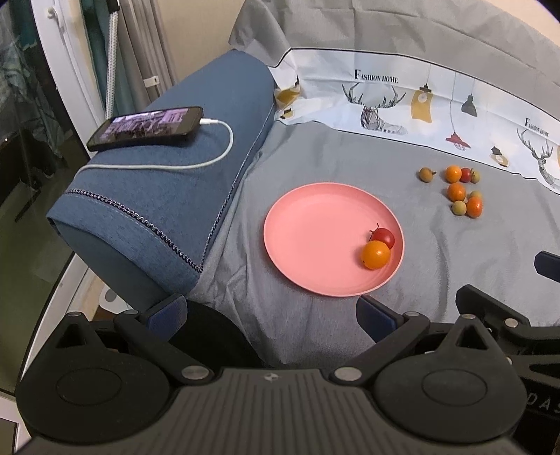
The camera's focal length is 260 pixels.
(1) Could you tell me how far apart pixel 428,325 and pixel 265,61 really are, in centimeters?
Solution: ~67.5 cm
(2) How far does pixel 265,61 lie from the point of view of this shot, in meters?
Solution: ~0.556 m
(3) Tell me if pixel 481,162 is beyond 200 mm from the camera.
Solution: yes
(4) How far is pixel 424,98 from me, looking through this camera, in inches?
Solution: ~22.1 in
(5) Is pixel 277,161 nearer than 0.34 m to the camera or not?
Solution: no
